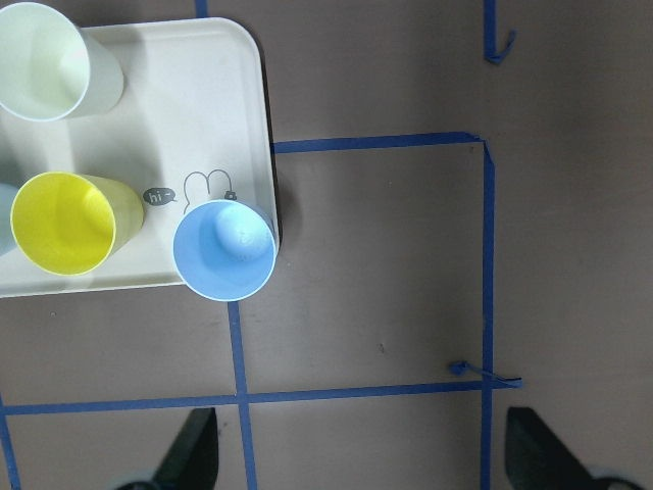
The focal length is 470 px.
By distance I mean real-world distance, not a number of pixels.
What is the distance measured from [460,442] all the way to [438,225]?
225 millimetres

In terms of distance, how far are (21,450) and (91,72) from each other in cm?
38.6

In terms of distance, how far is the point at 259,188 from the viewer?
421mm

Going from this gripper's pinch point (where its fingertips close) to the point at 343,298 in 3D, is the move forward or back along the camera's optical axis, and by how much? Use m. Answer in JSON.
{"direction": "forward", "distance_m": 0.285}

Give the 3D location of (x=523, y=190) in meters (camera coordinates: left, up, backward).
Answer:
(-0.175, 0.051, -0.425)

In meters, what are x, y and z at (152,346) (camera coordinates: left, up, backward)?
(0.169, -0.095, -0.452)

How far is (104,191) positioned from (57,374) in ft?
0.721

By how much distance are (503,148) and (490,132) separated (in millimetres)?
19

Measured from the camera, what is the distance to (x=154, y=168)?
16.41 inches

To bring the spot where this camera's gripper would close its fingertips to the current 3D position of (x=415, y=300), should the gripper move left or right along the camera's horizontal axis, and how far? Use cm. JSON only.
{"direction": "right", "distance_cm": 6.9}

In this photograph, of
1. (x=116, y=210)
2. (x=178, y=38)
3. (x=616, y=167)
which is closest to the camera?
(x=116, y=210)

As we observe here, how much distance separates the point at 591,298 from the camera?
1.467 feet

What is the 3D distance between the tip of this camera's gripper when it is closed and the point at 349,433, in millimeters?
340

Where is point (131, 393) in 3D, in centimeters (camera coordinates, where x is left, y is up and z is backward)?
(19.3, -14.3, -46.2)

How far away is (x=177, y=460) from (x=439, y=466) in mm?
433

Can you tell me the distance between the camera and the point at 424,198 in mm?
426

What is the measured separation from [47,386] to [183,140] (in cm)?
27.6

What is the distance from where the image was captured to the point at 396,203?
42.7cm

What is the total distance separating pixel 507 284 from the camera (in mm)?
443

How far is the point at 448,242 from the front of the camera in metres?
0.434

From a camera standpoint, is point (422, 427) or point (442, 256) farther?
point (422, 427)

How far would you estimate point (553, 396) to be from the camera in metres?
0.469

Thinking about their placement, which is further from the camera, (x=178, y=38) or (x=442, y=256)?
(x=442, y=256)

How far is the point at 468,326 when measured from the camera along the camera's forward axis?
0.452 metres

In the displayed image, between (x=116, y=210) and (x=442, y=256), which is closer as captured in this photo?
(x=116, y=210)

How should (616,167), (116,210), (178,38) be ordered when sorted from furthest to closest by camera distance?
1. (616,167)
2. (178,38)
3. (116,210)

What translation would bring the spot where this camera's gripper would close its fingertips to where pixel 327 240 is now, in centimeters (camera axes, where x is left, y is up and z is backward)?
(1.4, 6.4, -27.3)
